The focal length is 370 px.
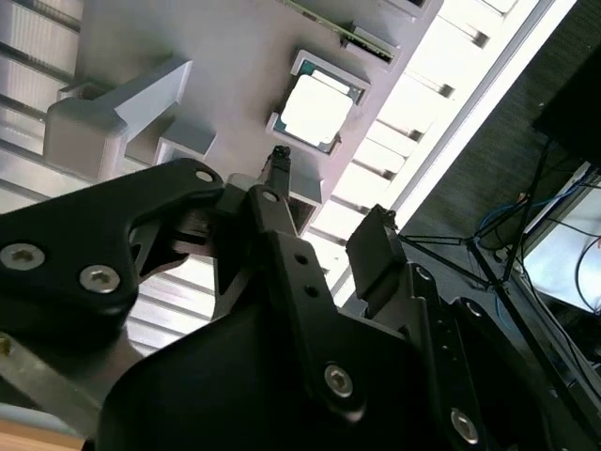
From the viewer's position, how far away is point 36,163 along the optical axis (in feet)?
1.044

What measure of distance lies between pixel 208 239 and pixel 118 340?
4.3 centimetres

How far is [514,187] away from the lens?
4.150 feet

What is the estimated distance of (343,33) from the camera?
24.4 centimetres

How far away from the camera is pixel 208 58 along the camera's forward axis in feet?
0.874

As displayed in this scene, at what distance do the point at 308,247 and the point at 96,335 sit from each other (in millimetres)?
50

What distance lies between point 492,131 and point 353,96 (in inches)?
42.24

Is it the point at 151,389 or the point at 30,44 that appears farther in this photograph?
the point at 30,44

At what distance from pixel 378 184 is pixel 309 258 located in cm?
25.1

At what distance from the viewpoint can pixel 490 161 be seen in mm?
1215

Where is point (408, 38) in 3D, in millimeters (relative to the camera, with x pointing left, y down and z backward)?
(-77, -128, -257)

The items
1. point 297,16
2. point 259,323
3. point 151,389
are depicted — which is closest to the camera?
point 151,389

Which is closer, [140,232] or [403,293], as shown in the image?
[140,232]

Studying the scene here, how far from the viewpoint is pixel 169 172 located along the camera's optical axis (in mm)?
102

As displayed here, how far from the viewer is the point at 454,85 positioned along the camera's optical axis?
0.920 feet

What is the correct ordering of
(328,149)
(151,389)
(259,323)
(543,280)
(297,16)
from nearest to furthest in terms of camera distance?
(151,389), (259,323), (297,16), (328,149), (543,280)

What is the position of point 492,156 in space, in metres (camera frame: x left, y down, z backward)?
(-0.630, -0.219, -1.204)

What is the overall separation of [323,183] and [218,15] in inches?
5.84

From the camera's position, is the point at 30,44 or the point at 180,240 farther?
the point at 30,44

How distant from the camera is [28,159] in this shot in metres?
0.316

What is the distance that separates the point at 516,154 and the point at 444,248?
390 mm

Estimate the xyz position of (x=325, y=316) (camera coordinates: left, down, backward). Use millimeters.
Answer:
(-5, 19, -76)

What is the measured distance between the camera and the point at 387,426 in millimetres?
64
